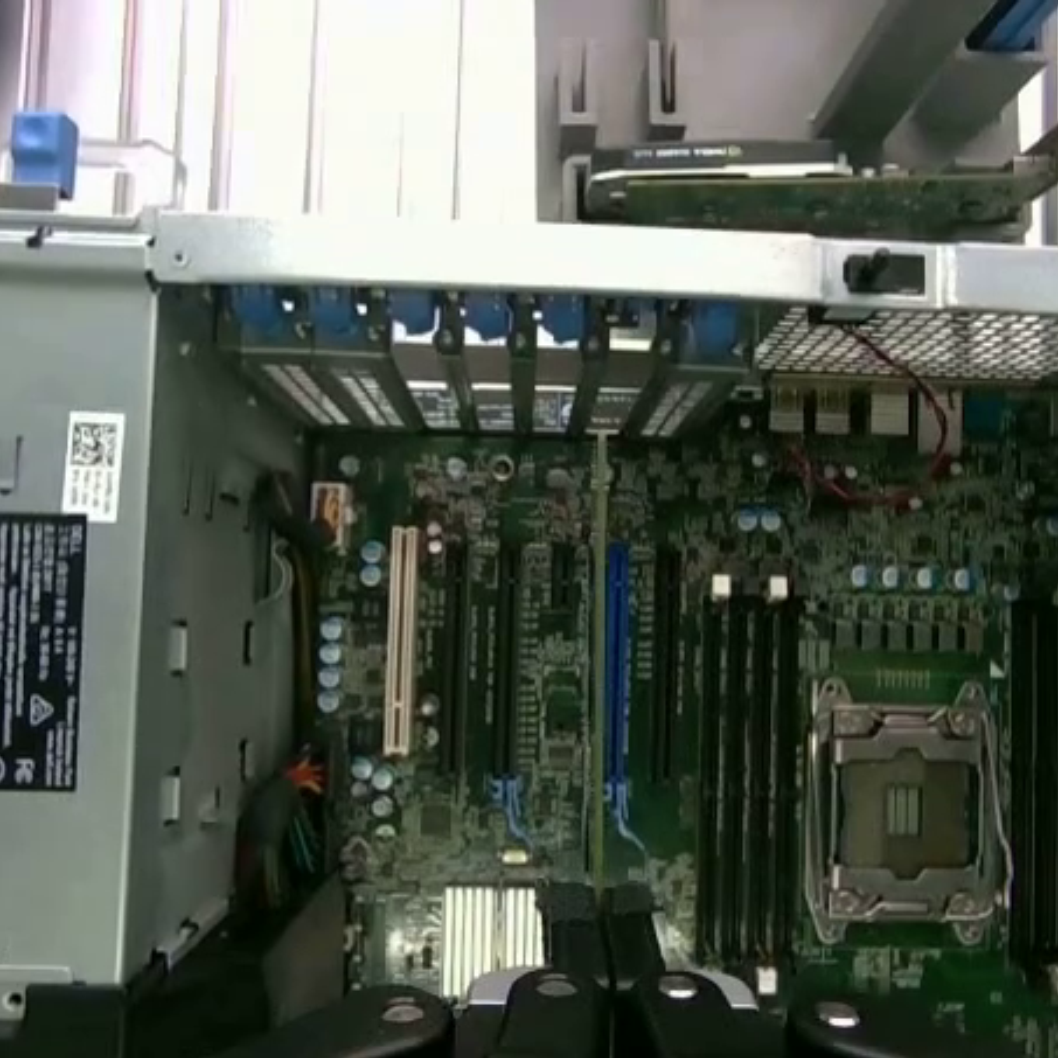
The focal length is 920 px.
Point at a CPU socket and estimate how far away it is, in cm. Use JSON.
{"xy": [909, 846], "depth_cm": 35.7}
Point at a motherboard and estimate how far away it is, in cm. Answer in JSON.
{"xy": [732, 671], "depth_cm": 36.0}
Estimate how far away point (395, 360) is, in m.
0.265
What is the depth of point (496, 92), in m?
0.391
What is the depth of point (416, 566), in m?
0.351
